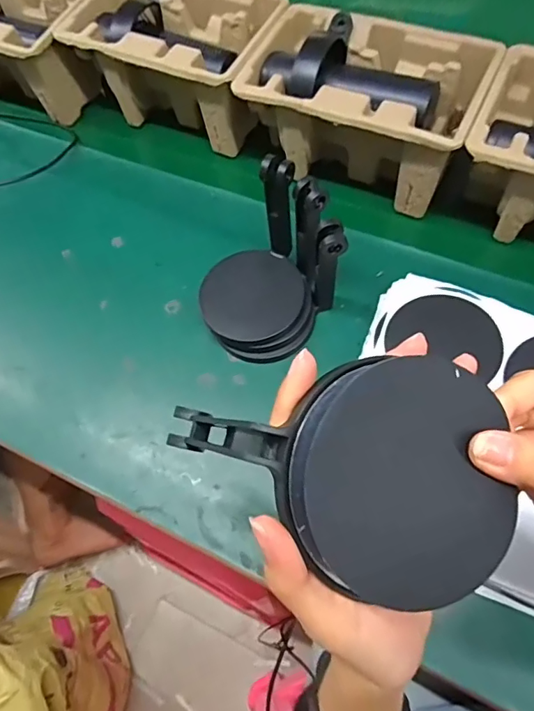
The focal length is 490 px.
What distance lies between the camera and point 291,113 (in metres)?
0.488

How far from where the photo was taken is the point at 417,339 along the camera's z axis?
8.72 inches

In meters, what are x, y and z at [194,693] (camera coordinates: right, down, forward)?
(-0.150, 0.694, 0.978)

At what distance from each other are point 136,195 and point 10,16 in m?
0.311

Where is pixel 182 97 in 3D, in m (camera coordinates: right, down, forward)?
(-0.097, -0.295, 0.564)

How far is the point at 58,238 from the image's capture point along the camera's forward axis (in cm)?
54.5

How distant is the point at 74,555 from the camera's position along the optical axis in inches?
41.71

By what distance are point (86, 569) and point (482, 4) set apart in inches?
50.99

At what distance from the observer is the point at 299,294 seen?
466mm

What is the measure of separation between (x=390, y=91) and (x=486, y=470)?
39.7 cm

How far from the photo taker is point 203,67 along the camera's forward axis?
0.501 m

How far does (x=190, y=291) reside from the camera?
505 millimetres

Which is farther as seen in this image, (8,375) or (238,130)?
(238,130)

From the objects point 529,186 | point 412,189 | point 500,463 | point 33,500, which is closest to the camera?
point 500,463

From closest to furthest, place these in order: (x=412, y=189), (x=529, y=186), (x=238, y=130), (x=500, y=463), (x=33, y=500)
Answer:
(x=500, y=463)
(x=529, y=186)
(x=412, y=189)
(x=238, y=130)
(x=33, y=500)

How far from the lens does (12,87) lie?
0.643 m

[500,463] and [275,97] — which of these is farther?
[275,97]

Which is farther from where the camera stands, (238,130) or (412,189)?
(238,130)

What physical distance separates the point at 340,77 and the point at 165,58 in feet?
0.581

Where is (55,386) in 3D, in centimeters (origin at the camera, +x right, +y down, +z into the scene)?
(-20.9, 3.1, 47.4)

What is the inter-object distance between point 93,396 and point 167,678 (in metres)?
0.816

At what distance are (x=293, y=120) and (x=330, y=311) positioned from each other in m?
0.193

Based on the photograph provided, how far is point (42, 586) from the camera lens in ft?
3.419
